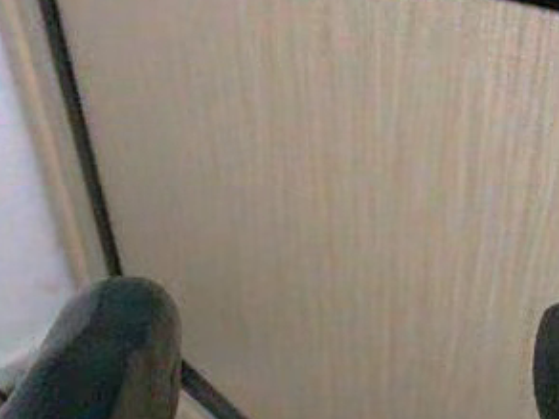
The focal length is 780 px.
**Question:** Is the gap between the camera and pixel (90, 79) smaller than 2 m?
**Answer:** Yes

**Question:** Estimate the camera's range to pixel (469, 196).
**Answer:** 47.8 cm from the camera.

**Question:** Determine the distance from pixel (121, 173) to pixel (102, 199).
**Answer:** 10.5 cm

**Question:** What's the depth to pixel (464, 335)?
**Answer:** I'd say 53.2 cm.

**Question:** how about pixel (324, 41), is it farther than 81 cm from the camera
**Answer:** No

